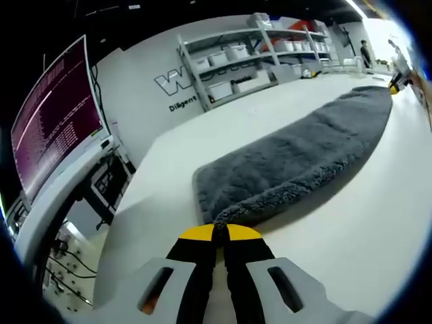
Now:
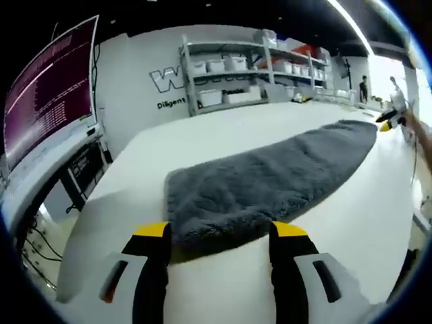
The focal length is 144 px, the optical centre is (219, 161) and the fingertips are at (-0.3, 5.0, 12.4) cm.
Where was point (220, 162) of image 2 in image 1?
[245, 150]
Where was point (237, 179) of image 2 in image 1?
[268, 163]
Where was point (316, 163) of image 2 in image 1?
[342, 133]
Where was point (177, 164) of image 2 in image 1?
[200, 162]
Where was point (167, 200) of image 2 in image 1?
[198, 199]
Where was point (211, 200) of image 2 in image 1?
[245, 189]
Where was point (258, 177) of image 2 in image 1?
[288, 158]
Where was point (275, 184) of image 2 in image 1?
[306, 162]
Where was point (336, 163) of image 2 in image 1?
[361, 130]
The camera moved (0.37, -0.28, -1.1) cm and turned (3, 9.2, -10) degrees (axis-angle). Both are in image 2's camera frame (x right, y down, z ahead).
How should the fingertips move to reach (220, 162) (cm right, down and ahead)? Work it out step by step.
Match in image 1: (245, 150)
Lens distortion: small
Without the rotation = (245, 150) rotated by (-3, -9.2, 10) degrees = (223, 160)
Disparity in x = 223 - 220 = 3 px, too small to triangulate
Depth ~ 24.5 cm
Right of the camera = (x - centre x) * depth / focal length = (220 - 219) * 24.5 / 144 = 0.2 cm
Down from the camera = (y - centre y) * depth / focal length = (162 - 161) * 24.5 / 144 = 0.2 cm
Offset = (right, down, depth) - fingertips = (0.2, 0.2, 24.5) - (-0.3, 5.0, 12.4) = (0.5, -4.8, 12.1) cm
Would the fingertips close on that exact spot? no
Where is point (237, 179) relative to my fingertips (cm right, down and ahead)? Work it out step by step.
Match in image 1: (268, 163)
Lens distortion: small
Without the rotation = (268, 163) rotated by (-3, -9.2, 10) degrees = (242, 177)
Disparity in x = 242 - 237 = 5 px, too small to triangulate
Depth ~ 19.7 cm
Right of the camera = (x - centre x) * depth / focal length = (237 - 219) * 19.7 / 144 = 2.5 cm
Down from the camera = (y - centre y) * depth / focal length = (179 - 161) * 19.7 / 144 = 2.5 cm
Offset = (right, down, depth) - fingertips = (2.5, 2.5, 19.7) - (-0.3, 5.0, 12.4) = (2.8, -2.5, 7.3) cm
Would the fingertips close on that exact spot? no
